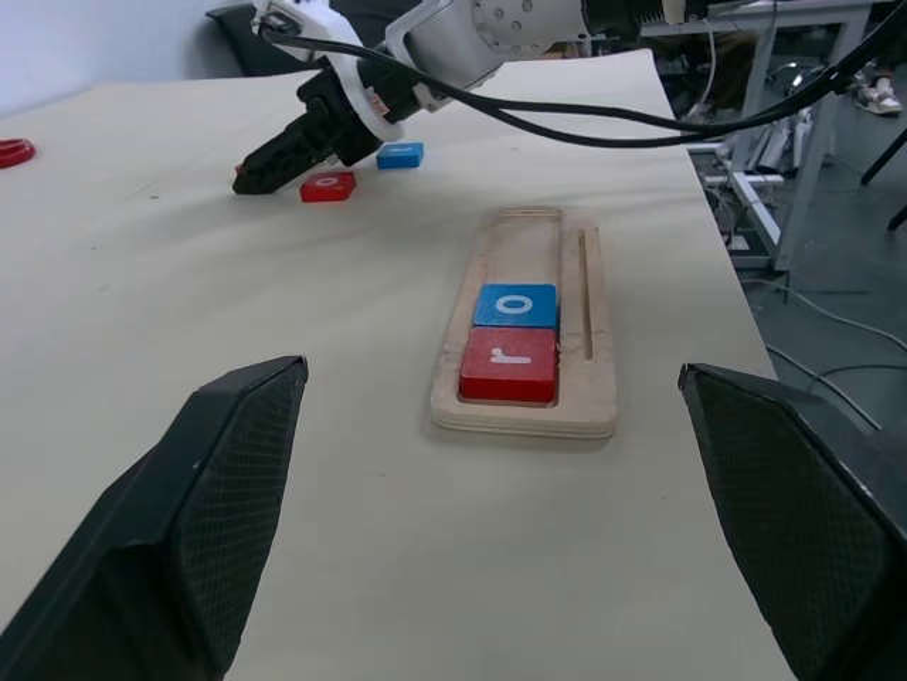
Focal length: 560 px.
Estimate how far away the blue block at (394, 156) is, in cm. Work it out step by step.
Physical span ≈ 3.3 cm
Opposite edges: (376, 156), (423, 156)
Span in the image = 423 - 376 = 47 px
Depth = focal length × physical span / span in the image = 560 × 3.3 / 47 = 39.3 cm
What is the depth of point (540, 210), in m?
0.29
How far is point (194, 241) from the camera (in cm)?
32.2
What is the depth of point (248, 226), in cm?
33.2
